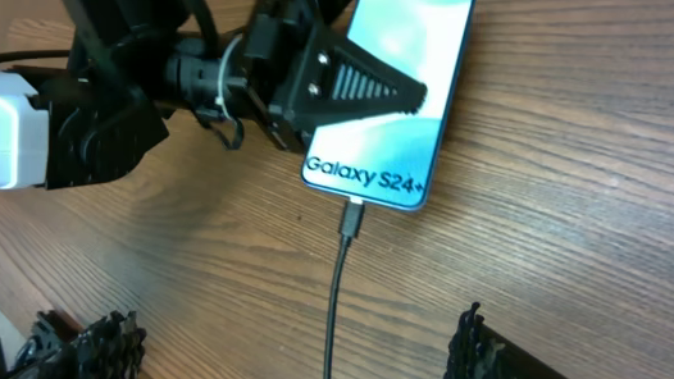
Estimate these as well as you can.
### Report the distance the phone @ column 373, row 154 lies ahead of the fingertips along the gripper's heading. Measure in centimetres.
15.5 centimetres

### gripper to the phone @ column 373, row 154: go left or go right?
right

